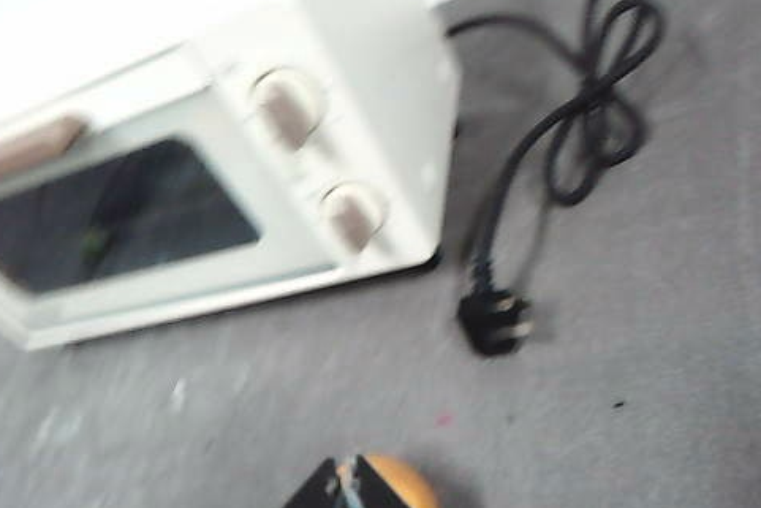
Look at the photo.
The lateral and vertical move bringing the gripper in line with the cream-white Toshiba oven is 10.0 cm to the left and 2.8 cm up.
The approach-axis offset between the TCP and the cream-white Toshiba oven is 29.8 cm.
